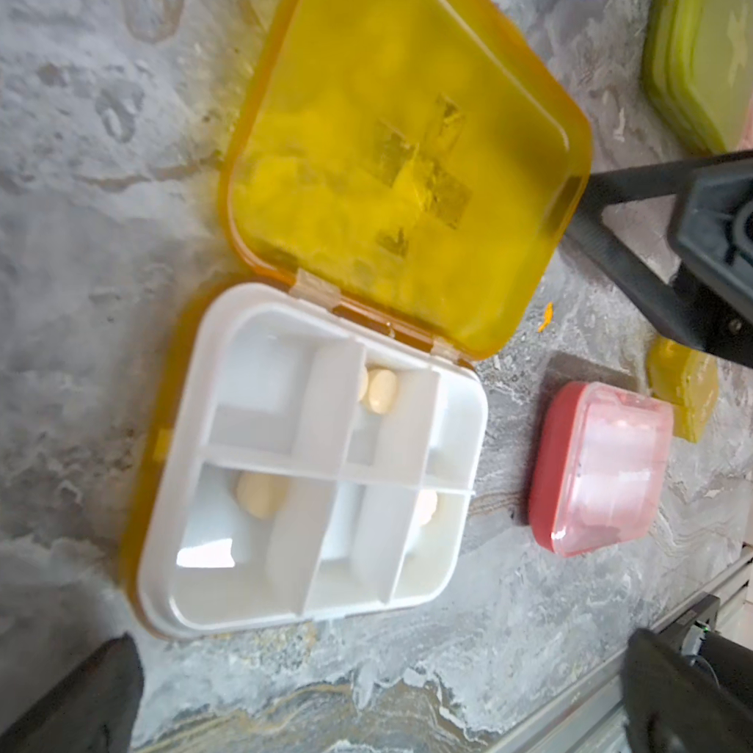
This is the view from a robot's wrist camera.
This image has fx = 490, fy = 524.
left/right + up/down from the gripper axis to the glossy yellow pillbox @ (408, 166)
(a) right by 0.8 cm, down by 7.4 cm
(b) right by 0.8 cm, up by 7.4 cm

b

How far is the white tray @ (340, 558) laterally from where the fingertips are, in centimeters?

left by 1.0 cm

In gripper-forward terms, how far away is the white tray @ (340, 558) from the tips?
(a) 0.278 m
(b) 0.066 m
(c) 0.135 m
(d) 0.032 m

d

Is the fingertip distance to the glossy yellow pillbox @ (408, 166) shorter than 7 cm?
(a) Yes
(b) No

b

